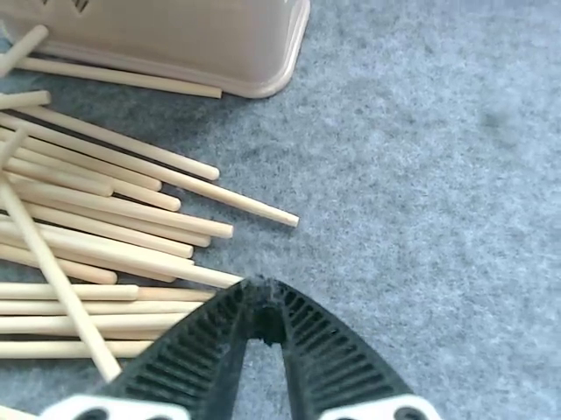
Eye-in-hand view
Estimate depth: pixel (x=49, y=286).
1. 146 millimeters 2. 207 millimeters
Answer:
1
Depth estimate for the chopsticks at pixel (x=105, y=218), please.
1. 63 millimeters 2. 157 millimeters 3. 99 millimeters 4. 40 millimeters
Answer:
2
What depth would a depth sensor at the camera report for the bench at pixel (x=438, y=174)?
1. 175 millimeters 2. 353 millimeters
Answer:
1
